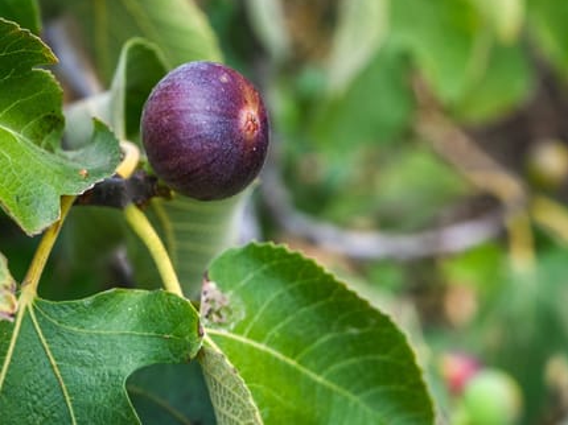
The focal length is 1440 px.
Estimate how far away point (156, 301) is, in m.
0.428
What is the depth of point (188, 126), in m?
0.429
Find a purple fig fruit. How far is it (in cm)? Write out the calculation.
Position in the image: (205, 131)
Edges: (189, 62), (221, 198)
Size in pixels = sqrt((221 - 189)^2 + (198 - 62)^2) = 140 px
True size: about 4.2 cm
Depth = focal length * true size / size in pixels = 1440 * 4.2 / 140 = 43.2 cm
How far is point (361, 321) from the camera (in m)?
0.463
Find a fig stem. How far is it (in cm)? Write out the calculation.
Position in the image: (44, 252)
Edges: (21, 300), (69, 196)
Size in pixels = sqrt((69 - 21)^2 + (300 - 196)^2) = 115 px
True size: about 3.4 cm
Depth = focal length * true size / size in pixels = 1440 * 3.4 / 115 = 42.6 cm
